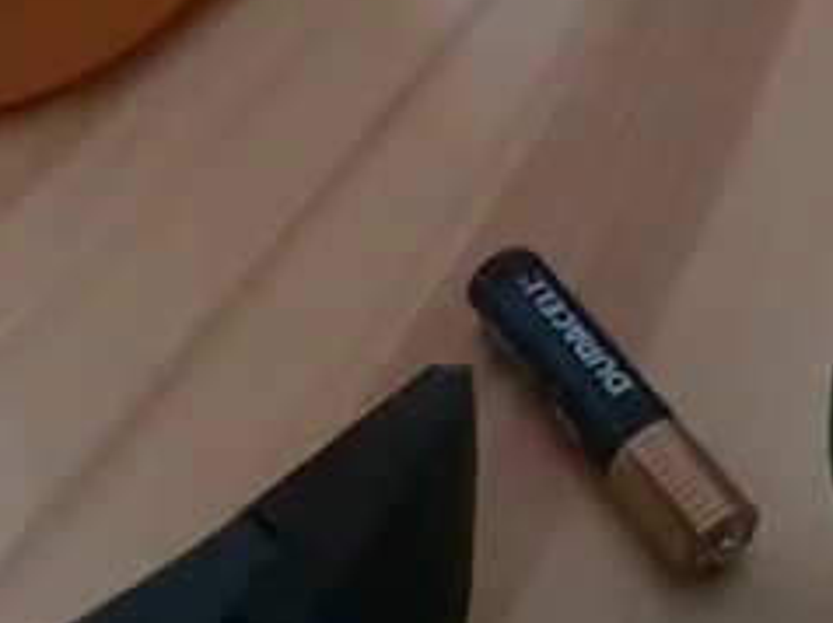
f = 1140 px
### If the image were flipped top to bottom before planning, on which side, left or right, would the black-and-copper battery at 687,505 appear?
Right

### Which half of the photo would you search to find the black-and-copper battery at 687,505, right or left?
Right

